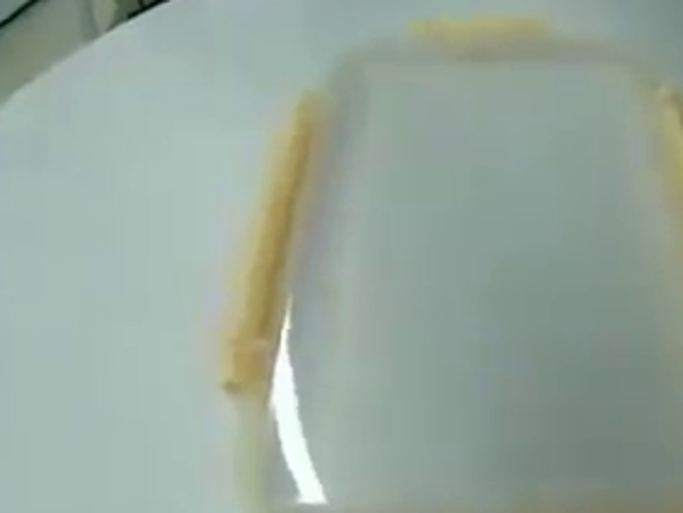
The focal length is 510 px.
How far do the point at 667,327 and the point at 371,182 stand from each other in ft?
0.368

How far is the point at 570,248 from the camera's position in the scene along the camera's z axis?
0.150 metres

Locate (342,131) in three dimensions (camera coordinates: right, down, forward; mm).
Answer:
(-1, -50, 205)

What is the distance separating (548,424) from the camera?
4.84 inches

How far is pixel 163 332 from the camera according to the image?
176 mm

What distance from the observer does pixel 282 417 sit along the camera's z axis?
14.6cm

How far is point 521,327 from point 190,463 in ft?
0.362

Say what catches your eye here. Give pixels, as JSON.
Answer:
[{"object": "clear storage box", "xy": [512, 306]}, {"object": "white table", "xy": [15, 475]}]

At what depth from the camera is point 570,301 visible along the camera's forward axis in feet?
0.460

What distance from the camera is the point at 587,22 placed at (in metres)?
0.214

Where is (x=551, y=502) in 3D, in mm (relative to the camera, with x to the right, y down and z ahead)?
(51, 63, 112)

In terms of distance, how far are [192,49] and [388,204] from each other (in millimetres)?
188

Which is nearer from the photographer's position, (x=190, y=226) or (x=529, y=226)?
(x=529, y=226)

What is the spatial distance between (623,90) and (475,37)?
0.075 m

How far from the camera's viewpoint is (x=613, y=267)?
5.59 inches

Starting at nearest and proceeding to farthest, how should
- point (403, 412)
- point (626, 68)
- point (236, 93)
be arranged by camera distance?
point (403, 412), point (626, 68), point (236, 93)

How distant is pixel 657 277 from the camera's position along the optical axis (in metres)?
0.136

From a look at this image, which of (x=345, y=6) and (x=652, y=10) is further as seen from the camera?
(x=345, y=6)
